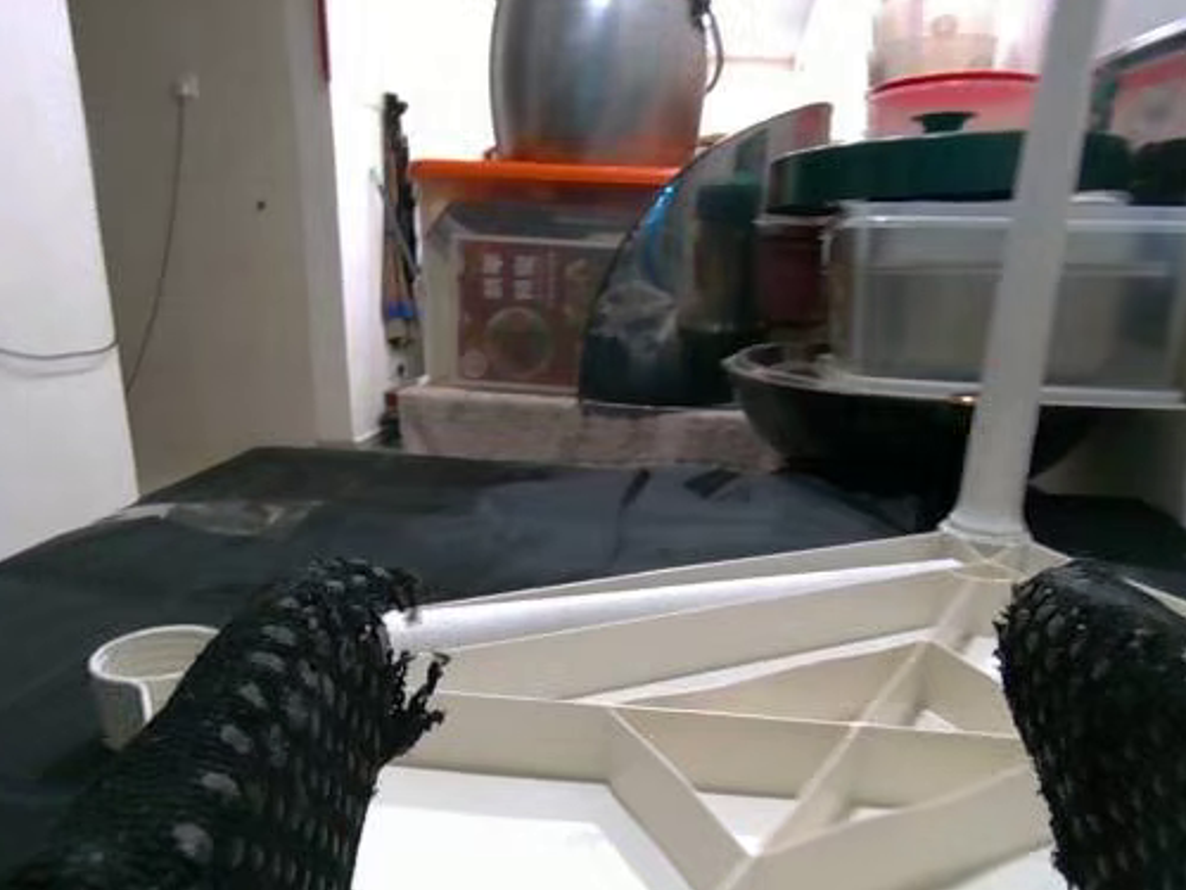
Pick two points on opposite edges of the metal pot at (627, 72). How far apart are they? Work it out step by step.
Real size ~ 26.5 cm
Endpoints: (492, 72), (703, 72)
Size in the image = 703 - 492 = 211 px
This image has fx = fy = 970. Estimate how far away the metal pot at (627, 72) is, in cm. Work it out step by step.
Depth = focal length * real size / size in the image = 970 * 26.5 / 211 = 121.8 cm
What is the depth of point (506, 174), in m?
1.151
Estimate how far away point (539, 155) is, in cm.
119.7
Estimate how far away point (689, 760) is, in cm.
35.1
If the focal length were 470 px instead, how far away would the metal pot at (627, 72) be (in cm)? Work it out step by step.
Depth = focal length * real size / size in the image = 470 * 26.5 / 211 = 59.0 cm
